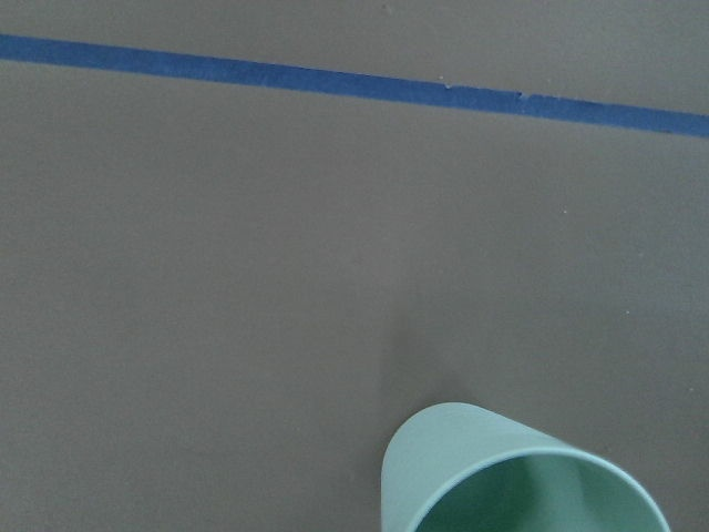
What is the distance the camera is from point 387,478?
0.192 meters

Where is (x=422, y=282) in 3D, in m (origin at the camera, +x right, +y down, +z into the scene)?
(0.028, 0.006, 0.213)

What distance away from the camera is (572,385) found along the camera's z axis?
21.7 cm

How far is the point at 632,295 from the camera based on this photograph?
0.717 feet

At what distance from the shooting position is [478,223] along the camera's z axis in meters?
0.215

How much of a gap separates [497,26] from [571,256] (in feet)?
0.334

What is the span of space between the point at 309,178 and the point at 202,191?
4.4 centimetres

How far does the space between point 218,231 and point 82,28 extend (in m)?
0.097

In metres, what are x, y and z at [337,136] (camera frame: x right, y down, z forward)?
(-0.007, -0.054, 0.211)

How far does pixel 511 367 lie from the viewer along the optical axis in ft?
0.705

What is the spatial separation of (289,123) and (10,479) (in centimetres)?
18.0

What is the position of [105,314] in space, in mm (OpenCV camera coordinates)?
(-99, 18, 205)

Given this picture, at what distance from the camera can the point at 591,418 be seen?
21.7cm

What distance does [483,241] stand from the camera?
21.5 cm

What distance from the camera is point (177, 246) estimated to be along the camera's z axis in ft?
0.679

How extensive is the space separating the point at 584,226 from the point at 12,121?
0.236 metres

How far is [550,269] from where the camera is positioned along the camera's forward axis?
0.709ft

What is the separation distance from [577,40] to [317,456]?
0.675 ft
